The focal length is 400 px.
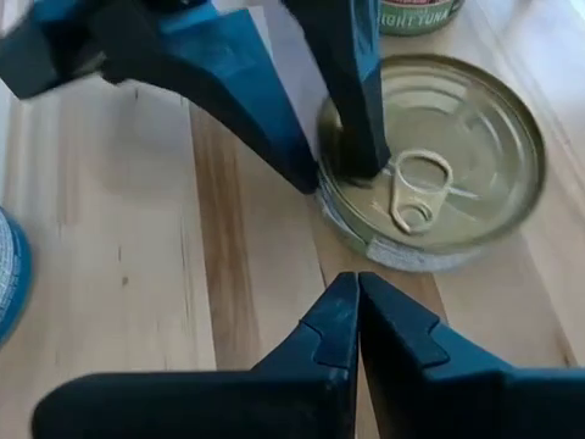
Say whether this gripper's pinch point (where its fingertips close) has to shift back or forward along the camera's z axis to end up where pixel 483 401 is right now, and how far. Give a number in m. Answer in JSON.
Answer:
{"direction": "back", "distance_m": 0.070}

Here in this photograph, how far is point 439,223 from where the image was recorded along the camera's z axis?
0.479 ft

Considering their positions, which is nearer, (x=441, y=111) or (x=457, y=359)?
(x=457, y=359)

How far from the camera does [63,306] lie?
0.153 metres

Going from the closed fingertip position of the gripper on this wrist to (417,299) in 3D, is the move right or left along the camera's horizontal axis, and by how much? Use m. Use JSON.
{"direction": "right", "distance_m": 0.029}

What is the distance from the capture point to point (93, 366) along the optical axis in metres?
0.144

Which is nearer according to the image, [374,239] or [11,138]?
[374,239]

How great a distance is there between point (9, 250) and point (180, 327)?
6.4 centimetres

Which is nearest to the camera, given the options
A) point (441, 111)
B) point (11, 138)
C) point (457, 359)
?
point (457, 359)

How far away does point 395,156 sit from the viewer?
15.9 cm

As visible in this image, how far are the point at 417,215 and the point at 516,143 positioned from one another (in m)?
0.054

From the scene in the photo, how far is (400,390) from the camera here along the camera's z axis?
6.5 cm

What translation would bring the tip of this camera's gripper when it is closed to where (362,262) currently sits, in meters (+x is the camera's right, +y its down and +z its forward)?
(0.009, -0.001, 0.049)

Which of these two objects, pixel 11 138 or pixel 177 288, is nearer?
pixel 177 288

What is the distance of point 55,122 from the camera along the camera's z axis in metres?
0.187

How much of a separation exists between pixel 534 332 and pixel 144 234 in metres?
0.158

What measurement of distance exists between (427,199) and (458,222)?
0.015m

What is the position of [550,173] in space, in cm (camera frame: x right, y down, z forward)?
(11.9, -2.1, 17.2)

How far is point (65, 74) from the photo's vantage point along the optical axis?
15.1cm

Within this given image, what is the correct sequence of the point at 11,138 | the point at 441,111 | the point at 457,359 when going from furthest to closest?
the point at 11,138, the point at 441,111, the point at 457,359

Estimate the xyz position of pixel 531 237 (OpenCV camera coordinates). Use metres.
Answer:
(0.102, 0.008, 0.160)

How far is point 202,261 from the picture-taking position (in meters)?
0.159

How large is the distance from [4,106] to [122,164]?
66 millimetres

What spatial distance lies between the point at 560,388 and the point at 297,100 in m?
0.174

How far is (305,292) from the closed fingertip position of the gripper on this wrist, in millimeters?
48

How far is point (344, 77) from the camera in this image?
131mm

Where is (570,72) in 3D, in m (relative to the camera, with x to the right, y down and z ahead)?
(0.147, -0.078, 0.196)
